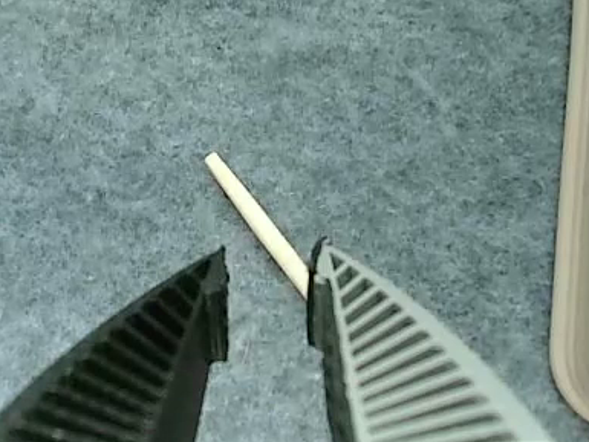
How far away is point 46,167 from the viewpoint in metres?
0.189

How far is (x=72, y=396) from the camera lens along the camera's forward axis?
0.091 m

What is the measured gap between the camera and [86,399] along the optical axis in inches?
3.59

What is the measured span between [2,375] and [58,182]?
53 mm

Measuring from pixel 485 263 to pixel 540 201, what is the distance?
0.072 feet

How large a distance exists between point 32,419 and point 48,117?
12.2 centimetres

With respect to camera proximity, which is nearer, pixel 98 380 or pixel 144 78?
pixel 98 380

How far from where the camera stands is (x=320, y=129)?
18.7 centimetres

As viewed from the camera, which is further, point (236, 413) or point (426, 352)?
point (236, 413)

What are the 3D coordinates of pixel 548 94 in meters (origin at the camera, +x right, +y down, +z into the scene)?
(0.068, -0.034, 0.186)

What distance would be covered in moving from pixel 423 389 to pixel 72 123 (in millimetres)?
136

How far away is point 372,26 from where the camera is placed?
0.618 ft

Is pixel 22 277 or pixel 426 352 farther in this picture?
pixel 22 277

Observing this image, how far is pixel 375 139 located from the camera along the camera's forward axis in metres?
0.187

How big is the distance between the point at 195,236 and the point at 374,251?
0.048 meters

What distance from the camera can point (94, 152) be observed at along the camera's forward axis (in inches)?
7.43

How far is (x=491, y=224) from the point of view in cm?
18.5

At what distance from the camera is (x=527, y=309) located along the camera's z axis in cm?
18.3

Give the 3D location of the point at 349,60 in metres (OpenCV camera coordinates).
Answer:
(0.015, -0.044, 0.188)

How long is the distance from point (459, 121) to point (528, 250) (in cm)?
3.8

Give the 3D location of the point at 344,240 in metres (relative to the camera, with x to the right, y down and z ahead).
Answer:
(0.013, 0.005, 0.185)
